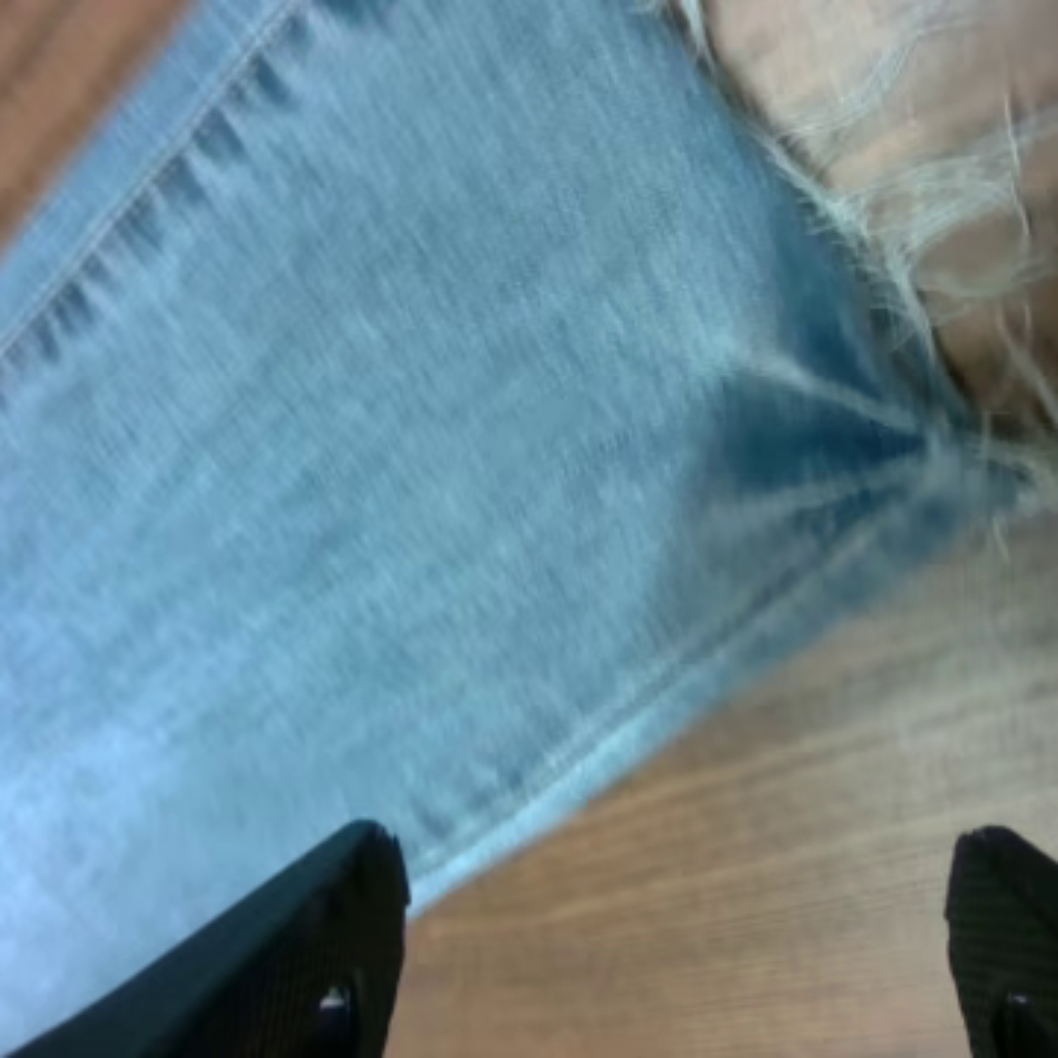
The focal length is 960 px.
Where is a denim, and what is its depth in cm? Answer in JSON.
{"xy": [418, 436], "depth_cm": 16.7}
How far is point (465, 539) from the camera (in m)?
0.174
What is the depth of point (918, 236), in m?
0.128
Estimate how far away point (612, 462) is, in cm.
15.8
